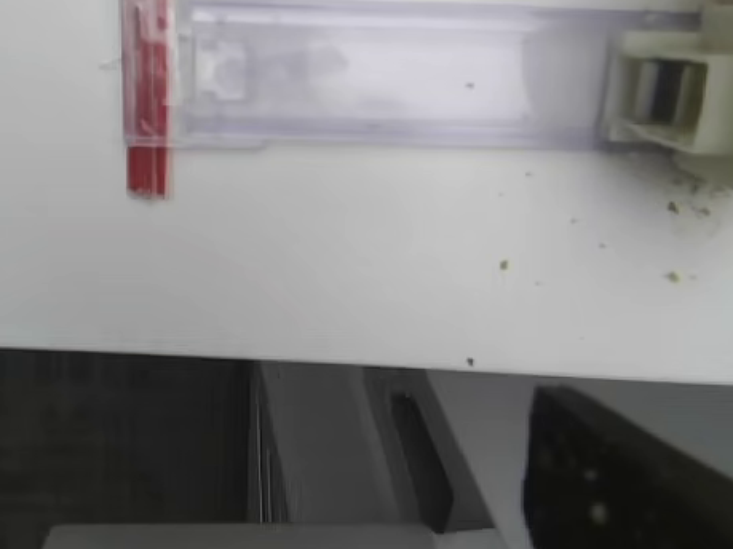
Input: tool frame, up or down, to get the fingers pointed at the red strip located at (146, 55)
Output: It's up in the gripper's frame.
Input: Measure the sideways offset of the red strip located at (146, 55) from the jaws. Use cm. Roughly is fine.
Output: Maybe 3 centimetres to the left.
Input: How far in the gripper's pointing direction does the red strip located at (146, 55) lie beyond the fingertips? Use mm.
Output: Roughly 103 millimetres ahead of the tips.
